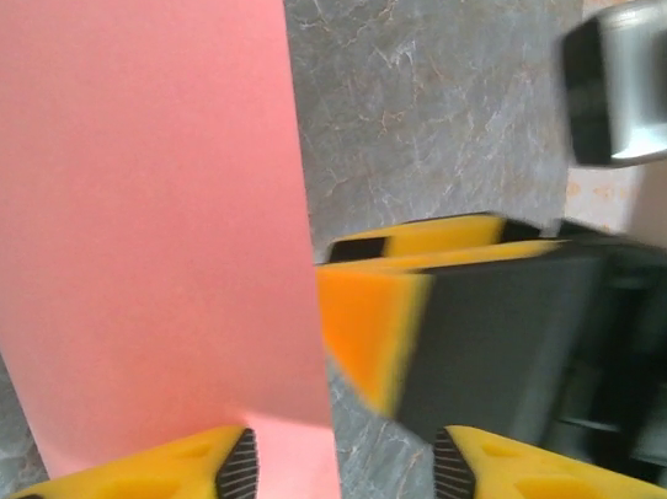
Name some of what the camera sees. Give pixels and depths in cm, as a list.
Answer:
- paper [135, 218]: 8.6 cm

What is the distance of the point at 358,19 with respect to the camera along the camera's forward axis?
20.4 cm

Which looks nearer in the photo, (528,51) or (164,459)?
(164,459)

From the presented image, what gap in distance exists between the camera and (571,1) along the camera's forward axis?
1.457 ft

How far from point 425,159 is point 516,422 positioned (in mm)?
184

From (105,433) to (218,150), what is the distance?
0.061 m

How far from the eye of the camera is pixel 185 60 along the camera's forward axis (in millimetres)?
79

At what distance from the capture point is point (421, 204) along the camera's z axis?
272mm

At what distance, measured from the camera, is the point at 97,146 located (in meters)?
0.082

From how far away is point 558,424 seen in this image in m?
0.110

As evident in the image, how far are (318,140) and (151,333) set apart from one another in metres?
0.123

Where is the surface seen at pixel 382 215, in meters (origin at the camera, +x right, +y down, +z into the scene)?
(0.024, -0.017, 0.241)

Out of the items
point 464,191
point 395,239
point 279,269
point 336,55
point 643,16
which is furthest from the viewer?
point 464,191

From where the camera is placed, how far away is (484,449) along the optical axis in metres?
0.077

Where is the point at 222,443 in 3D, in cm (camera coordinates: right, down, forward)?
(-1.9, 3.2, 8.0)

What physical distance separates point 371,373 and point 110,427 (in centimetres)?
5.6

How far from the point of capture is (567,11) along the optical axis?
0.439 m

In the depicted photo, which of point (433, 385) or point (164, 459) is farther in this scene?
point (433, 385)
